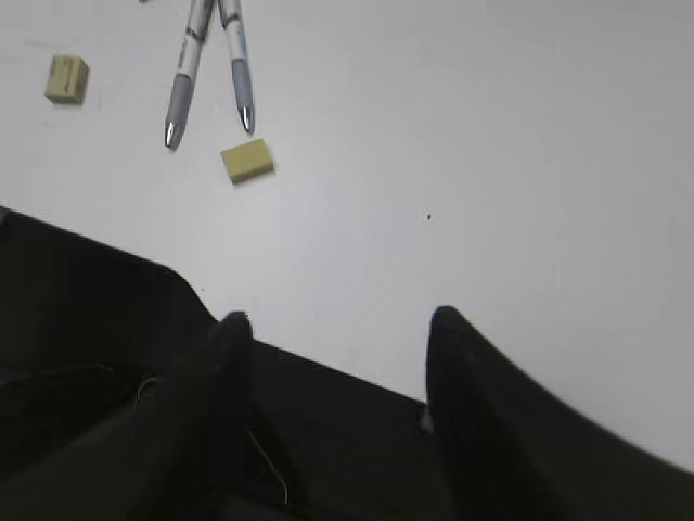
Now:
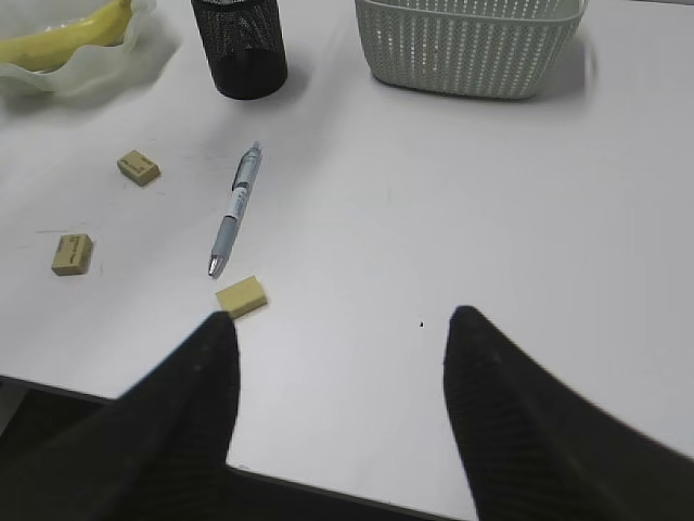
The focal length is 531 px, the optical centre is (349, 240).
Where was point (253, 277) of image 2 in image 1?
[261, 140]
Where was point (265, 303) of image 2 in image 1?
[272, 169]
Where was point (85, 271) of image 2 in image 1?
[82, 101]
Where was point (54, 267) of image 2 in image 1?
[48, 94]
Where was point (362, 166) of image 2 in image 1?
[396, 19]
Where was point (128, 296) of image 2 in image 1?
[129, 139]
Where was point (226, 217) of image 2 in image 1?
[235, 60]
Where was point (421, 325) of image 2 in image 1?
[427, 217]
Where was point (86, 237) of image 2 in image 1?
[80, 61]
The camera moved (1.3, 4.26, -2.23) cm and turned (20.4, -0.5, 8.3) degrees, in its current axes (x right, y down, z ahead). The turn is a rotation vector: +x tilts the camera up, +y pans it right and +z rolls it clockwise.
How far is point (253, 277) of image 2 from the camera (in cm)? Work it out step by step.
In image 1: (261, 140)
Lens distortion: small
Corrected for the turn = (261, 140) rotated by (-20.4, 0.5, -8.3) degrees = (266, 344)
Disparity in y = 344 - 277 = 67 px
Pixels from centre = 344 - 240 = 104 px
Depth = (focal length * move down - pixels from centre * move ahead) / disparity = (531 * 4.26 - 104 * (-2.23)) / 67 = (2262.06 - (-231.92)) / 67 = 2493.98 / 67 = 37.2 cm
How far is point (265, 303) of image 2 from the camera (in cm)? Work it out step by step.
In image 1: (272, 169)
Lens distortion: small
Corrected for the turn = (272, 169) rotated by (-20.4, 0.5, -8.3) degrees = (280, 372)
Disparity in y = 372 - 303 = 69 px
Pixels from centre = 372 - 240 = 132 px
Depth = (focal length * move down - pixels from centre * move ahead) / disparity = (531 * 4.26 - 132 * (-2.23)) / 69 = (2262.06 - (-294.36)) / 69 = 2556.42 / 69 = 37.0 cm
